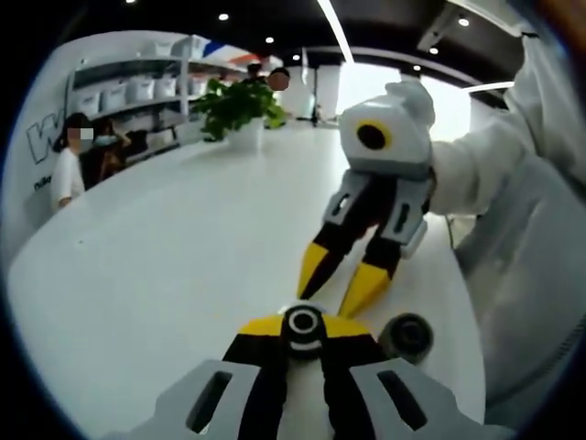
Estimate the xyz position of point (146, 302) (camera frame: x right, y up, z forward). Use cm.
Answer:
(-14.7, -7.5, 13.3)

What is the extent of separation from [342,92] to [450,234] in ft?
16.770

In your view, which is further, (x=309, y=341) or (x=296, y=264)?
(x=296, y=264)

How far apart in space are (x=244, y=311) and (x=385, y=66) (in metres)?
5.477

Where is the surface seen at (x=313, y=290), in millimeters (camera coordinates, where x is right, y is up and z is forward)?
(12, -53, 150)

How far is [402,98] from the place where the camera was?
110mm

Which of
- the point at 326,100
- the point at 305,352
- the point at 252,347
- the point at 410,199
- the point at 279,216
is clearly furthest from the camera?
the point at 326,100

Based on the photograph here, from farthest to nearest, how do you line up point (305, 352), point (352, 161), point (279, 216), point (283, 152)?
point (283, 152)
point (279, 216)
point (352, 161)
point (305, 352)

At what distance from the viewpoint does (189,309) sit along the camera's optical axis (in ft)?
0.449

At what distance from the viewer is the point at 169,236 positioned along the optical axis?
0.222 meters

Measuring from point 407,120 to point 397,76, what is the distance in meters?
5.308

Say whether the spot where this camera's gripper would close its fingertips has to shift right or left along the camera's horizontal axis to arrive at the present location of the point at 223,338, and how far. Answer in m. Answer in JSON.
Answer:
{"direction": "left", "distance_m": 0.060}

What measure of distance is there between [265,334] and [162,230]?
24.5 cm

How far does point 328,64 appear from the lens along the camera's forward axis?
146.94 inches

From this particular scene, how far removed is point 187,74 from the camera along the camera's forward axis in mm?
1460

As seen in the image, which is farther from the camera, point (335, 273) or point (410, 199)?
point (335, 273)

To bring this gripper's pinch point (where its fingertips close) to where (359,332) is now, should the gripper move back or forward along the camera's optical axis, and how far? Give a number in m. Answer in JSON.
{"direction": "back", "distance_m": 0.036}

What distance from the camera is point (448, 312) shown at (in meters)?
0.131

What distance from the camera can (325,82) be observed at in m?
4.022

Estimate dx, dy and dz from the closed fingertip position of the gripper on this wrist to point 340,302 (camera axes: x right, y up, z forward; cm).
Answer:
(3.1, -0.8, 3.7)

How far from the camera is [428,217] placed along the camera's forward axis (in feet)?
0.938

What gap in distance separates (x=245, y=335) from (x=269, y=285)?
9.4cm

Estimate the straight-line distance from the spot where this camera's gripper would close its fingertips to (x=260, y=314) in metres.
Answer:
0.045

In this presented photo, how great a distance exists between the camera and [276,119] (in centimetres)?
67.2

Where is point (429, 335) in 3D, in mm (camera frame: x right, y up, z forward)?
(93, -80, 99)

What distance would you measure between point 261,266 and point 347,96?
5.175 meters
